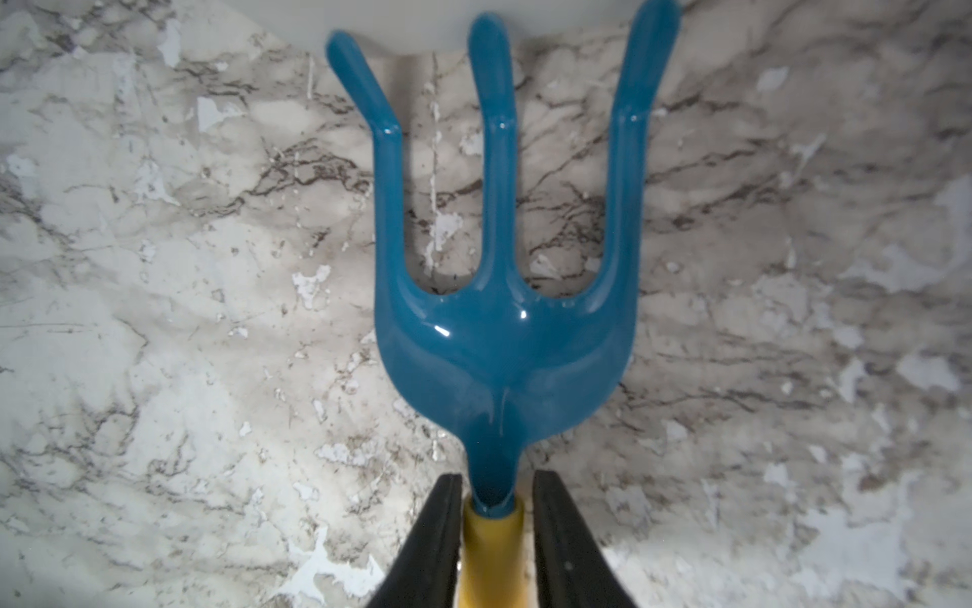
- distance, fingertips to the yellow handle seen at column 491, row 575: 0.017 m
